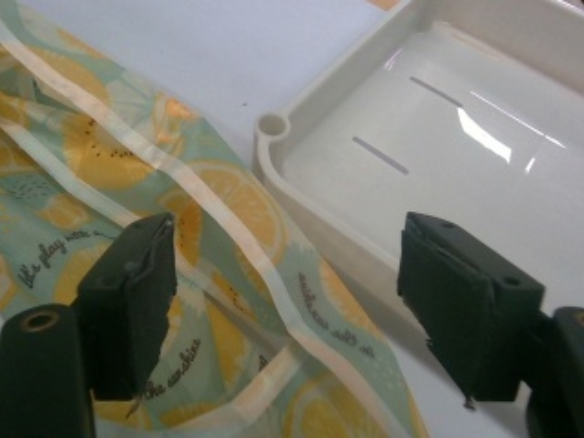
Query: Distance from camera: which is greater, point (x=309, y=64) or point (x=573, y=291)?
Result: Point (x=309, y=64).
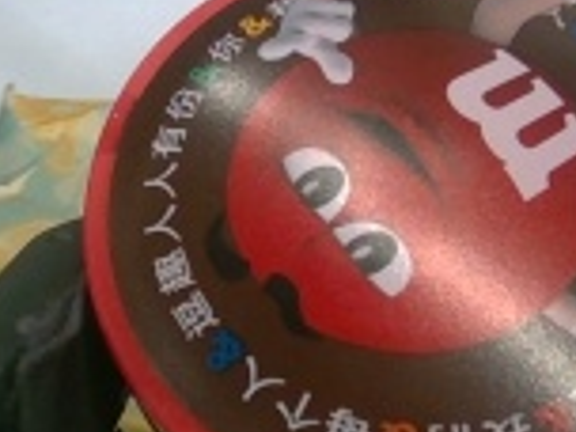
Query: Distance from camera: which is greater, point (x=225, y=195) or point (x=32, y=32)?
Result: Point (x=32, y=32).
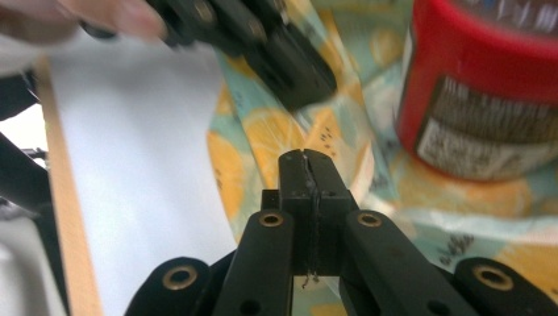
Query: Distance from camera: which is greater, point (x=373, y=133) or point (x=94, y=212)?
Result: Point (x=94, y=212).
